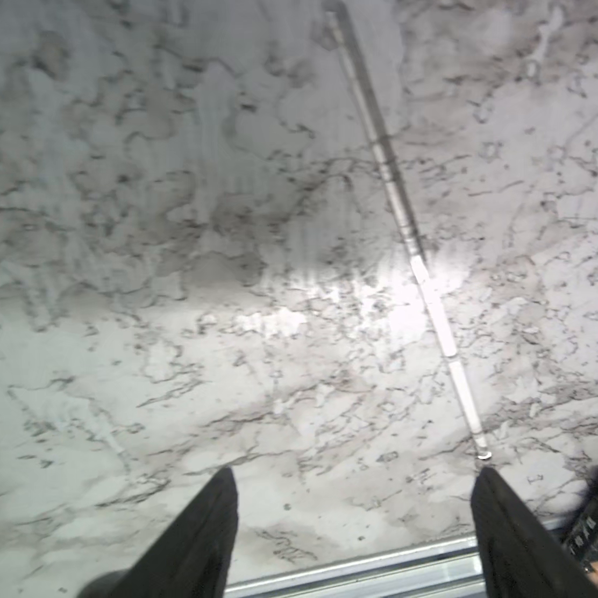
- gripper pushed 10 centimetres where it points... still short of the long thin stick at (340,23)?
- no
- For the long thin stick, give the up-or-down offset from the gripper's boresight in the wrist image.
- up: 10.5 centimetres
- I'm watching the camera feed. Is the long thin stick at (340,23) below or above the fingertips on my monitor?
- above
